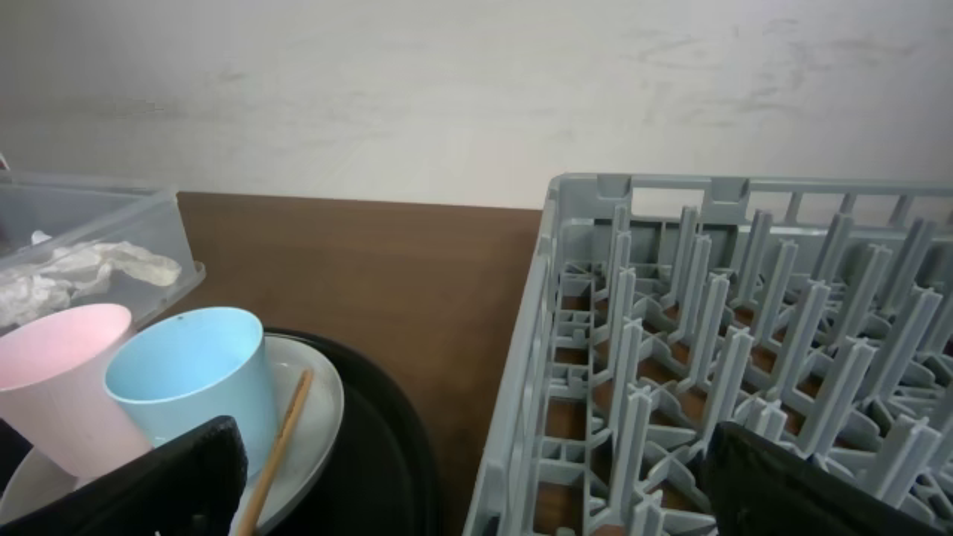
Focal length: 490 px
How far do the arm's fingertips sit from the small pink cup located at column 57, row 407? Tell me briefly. Something like 26.5 centimetres.
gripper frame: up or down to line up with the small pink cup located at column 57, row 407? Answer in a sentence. In the gripper's own frame, pointing straight at the small pink cup located at column 57, row 407 requires the gripper to move down.
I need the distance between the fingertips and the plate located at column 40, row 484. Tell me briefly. Close to 31.5 centimetres.
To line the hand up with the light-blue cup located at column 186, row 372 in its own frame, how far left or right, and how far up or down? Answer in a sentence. Move 16.7 centimetres to the left and 10.1 centimetres down.
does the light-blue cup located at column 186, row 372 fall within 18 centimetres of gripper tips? No.
